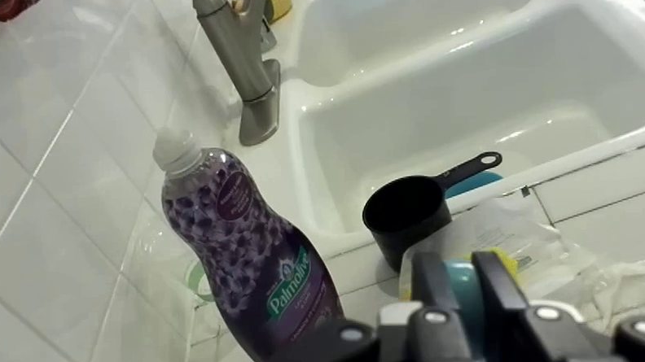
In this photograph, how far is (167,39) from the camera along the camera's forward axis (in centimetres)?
84.5

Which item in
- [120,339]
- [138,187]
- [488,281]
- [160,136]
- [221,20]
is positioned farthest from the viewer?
[221,20]

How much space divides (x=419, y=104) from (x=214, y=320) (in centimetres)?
50.6

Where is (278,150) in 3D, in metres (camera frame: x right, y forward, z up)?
(-0.060, 0.827, 0.041)

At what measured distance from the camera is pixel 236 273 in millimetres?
420

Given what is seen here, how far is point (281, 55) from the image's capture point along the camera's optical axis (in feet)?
3.494

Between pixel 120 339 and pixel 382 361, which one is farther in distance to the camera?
pixel 120 339

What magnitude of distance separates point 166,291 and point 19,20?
27.4 centimetres

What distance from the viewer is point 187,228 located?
0.393 metres

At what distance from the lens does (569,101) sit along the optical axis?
92.5cm

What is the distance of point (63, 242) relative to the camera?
477 mm

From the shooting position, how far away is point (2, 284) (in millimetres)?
403

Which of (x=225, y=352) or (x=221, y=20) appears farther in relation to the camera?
(x=221, y=20)

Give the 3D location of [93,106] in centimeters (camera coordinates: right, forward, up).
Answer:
(-22.2, 59.7, 7.2)

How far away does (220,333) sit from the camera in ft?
1.948

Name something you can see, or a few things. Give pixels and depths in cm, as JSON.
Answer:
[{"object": "purple soap bottle", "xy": [256, 255], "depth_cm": 42.6}, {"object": "black measuring cup", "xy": [406, 215], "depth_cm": 55.2}]

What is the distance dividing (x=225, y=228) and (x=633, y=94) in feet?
1.828

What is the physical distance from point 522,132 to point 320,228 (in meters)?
0.446
